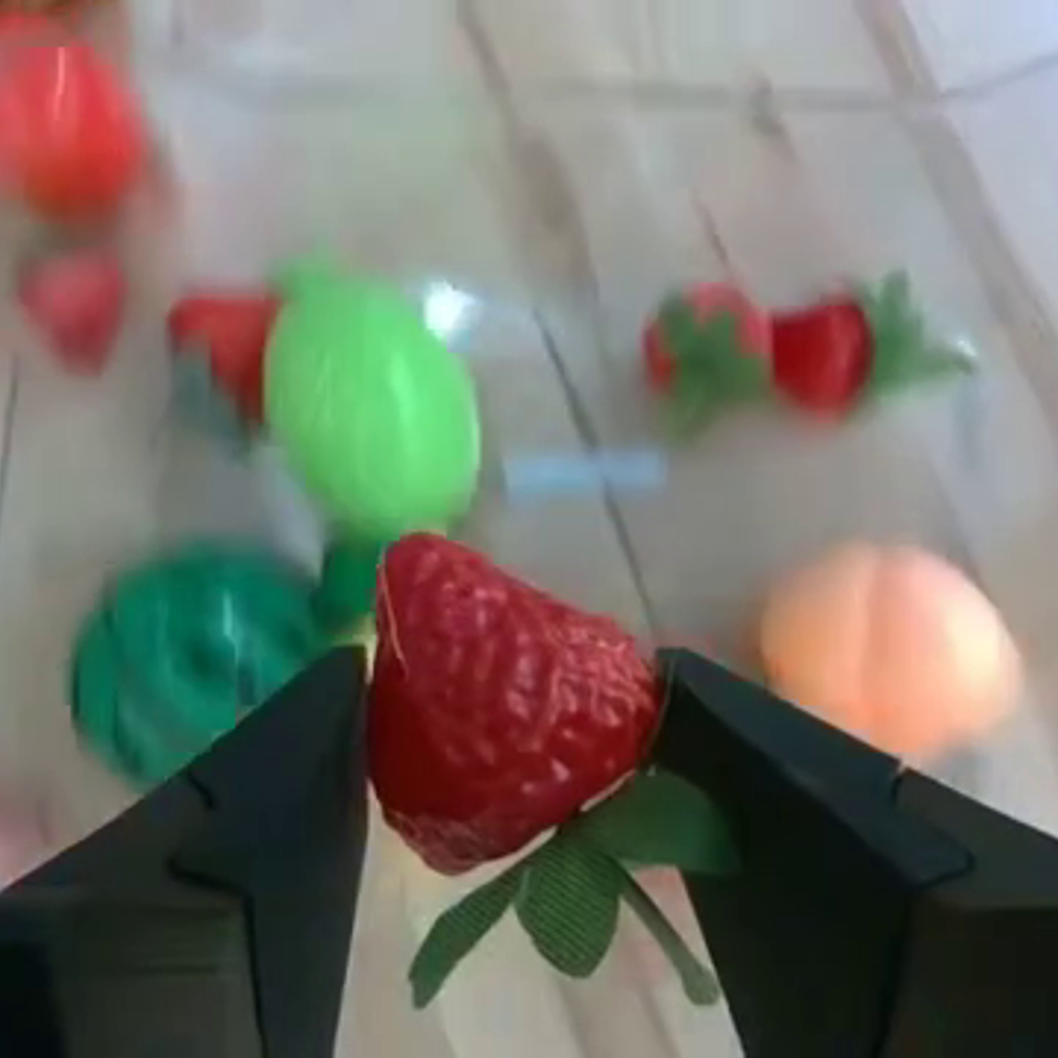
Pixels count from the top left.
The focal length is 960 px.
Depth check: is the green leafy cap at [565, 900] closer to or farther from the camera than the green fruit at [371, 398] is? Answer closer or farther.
Closer.
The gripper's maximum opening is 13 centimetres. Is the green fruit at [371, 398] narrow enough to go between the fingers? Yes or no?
Yes.
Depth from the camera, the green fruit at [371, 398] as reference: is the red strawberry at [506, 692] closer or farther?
Closer.
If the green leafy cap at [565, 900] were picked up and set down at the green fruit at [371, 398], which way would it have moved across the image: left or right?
Left.
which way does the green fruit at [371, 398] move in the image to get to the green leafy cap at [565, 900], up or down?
Down.
